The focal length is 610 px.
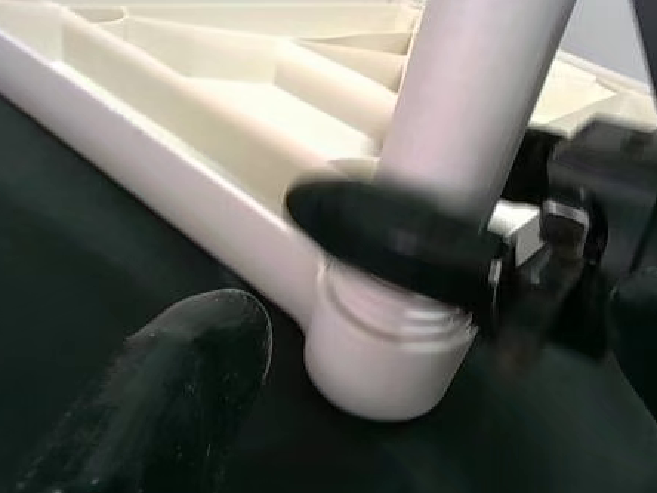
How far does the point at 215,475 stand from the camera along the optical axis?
0.082 m

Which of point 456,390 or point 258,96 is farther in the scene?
point 258,96

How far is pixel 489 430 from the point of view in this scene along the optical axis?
20.1 cm

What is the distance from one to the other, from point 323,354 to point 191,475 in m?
0.124

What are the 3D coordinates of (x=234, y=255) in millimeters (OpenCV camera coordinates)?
(-36, 4, 241)

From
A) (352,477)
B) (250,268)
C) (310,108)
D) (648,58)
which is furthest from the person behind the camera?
(310,108)

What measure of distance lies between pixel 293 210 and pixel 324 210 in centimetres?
1.0

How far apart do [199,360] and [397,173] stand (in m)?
0.105

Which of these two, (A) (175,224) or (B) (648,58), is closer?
(B) (648,58)

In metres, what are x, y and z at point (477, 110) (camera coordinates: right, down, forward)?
(0.039, -0.035, 0.151)

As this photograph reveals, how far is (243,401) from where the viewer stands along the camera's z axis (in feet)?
0.304

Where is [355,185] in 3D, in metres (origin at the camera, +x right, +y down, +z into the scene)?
(0.008, -0.016, 0.159)

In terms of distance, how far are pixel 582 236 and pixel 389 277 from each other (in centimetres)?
5.0

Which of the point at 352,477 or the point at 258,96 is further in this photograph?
the point at 258,96

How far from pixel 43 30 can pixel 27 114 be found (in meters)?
0.063

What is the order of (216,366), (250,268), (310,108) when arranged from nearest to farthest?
(216,366) < (250,268) < (310,108)

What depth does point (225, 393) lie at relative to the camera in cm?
8.5

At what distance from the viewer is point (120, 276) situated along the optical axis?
9.16 inches

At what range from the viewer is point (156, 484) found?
64mm

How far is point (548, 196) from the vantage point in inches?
6.00

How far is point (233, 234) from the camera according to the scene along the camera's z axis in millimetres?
237

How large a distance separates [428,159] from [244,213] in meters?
0.090

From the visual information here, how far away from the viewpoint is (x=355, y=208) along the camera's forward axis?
156 millimetres
